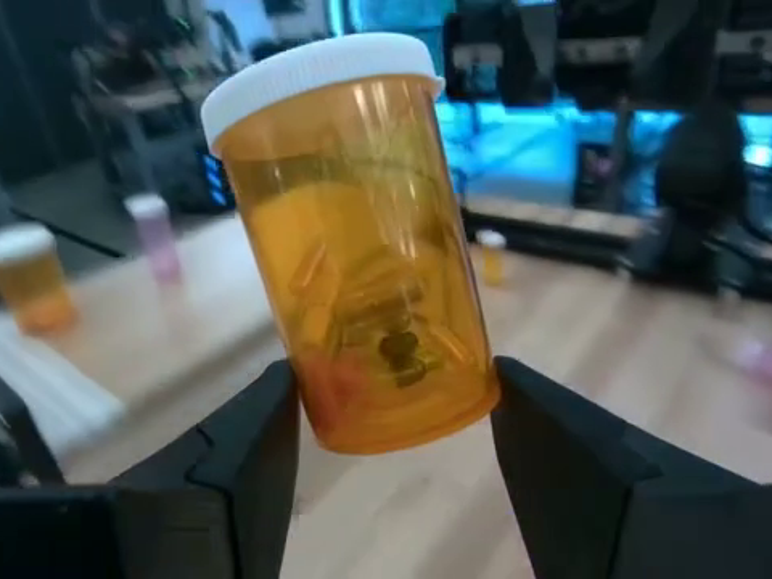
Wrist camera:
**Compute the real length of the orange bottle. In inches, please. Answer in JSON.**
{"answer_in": 2.7}

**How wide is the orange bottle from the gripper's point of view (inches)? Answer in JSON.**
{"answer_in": 1.5}

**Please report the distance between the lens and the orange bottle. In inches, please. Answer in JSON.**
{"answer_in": 3.4}

